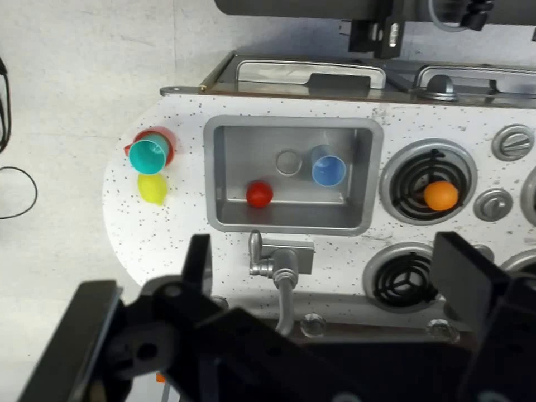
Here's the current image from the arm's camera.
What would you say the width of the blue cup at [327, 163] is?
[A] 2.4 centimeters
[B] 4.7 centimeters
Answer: B
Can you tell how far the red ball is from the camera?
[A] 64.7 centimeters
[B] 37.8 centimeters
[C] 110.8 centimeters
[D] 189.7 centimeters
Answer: A
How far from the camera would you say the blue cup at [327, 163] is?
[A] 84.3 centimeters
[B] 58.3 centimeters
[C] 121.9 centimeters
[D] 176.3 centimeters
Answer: B
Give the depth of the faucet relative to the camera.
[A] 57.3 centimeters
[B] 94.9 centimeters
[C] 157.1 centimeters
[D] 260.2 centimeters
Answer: A
